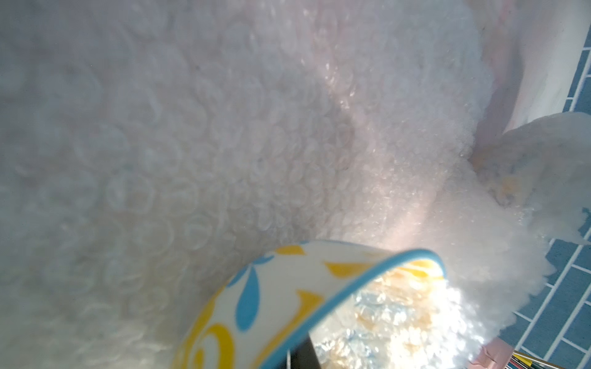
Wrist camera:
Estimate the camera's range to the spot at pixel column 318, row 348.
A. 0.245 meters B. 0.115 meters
B
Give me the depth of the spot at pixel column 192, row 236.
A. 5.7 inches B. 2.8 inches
B
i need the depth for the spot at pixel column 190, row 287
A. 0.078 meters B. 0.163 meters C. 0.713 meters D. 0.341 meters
A
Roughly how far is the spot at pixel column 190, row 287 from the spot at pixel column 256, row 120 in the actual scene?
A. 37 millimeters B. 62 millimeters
B
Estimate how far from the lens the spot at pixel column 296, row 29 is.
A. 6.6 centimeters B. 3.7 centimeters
A
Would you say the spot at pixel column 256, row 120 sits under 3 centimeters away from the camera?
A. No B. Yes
A
